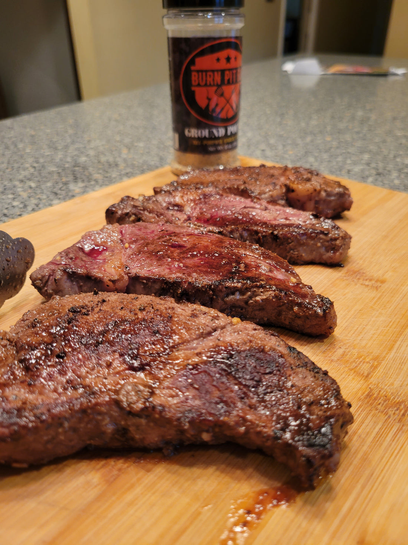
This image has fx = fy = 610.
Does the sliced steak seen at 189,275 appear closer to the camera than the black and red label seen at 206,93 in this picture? Yes
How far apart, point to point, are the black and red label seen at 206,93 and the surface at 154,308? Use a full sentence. A string stretched from the black and red label seen at 206,93 to the surface at 154,308 would measure 188 millimetres.
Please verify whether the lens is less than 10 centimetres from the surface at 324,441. No
